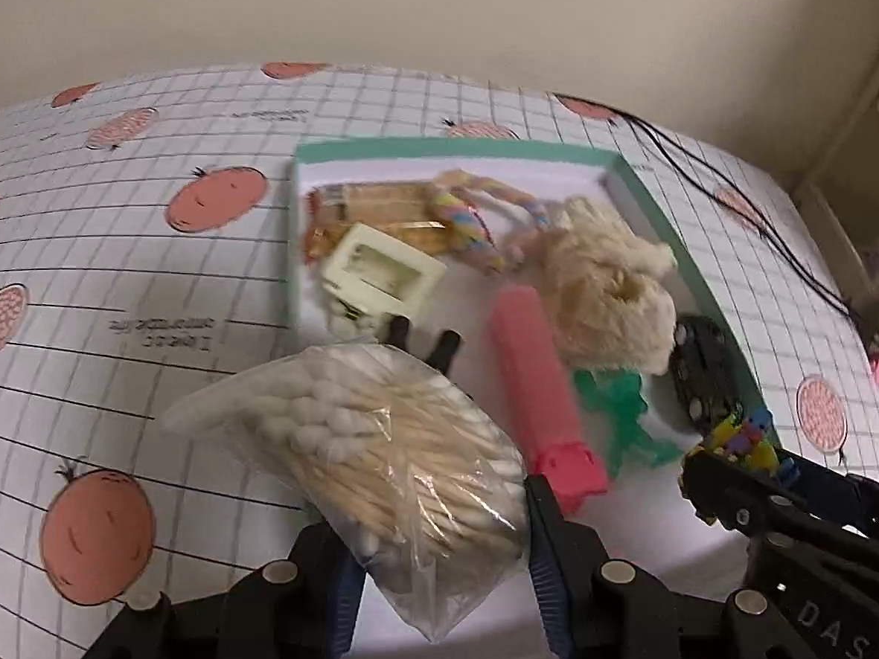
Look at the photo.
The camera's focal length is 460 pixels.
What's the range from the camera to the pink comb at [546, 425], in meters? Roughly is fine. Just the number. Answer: 0.18
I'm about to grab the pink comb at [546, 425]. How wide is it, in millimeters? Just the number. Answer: 27
